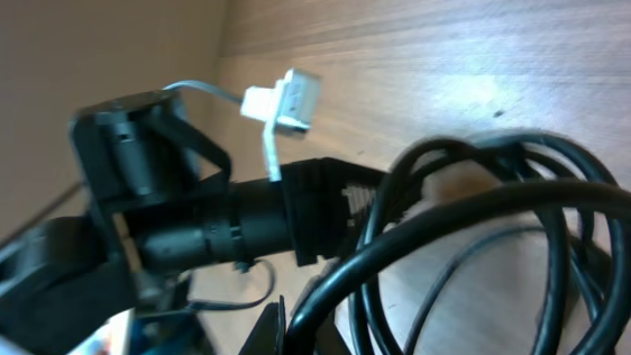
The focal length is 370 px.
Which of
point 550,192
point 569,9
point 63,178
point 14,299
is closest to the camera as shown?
point 550,192

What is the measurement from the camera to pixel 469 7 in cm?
30.4

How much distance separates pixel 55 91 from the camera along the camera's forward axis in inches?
25.86

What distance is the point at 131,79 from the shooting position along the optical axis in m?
0.71

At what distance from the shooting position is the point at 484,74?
0.945 feet

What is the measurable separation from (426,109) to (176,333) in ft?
8.05

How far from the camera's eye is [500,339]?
259 mm

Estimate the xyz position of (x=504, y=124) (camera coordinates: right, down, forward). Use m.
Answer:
(0.137, -0.039, 0.272)

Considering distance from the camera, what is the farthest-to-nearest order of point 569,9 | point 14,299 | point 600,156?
1. point 569,9
2. point 600,156
3. point 14,299

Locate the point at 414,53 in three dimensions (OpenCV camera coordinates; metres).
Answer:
(0.092, -0.115, 0.345)

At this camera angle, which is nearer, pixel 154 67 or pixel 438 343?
pixel 438 343

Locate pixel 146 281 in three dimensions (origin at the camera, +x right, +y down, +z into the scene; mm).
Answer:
(-107, 66, 224)

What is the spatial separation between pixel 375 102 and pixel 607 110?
0.20 meters

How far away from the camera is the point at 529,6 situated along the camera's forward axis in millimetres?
266

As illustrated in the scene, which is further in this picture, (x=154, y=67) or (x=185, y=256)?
(x=154, y=67)

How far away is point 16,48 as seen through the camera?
611mm

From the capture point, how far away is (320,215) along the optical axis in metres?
0.23

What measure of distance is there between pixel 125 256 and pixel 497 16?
1.027 ft

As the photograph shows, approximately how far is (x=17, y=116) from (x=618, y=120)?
84.1 centimetres

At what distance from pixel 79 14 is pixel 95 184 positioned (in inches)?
23.97

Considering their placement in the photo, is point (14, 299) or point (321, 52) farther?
point (321, 52)

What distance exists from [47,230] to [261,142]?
1.254 feet

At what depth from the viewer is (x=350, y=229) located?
23.7 cm
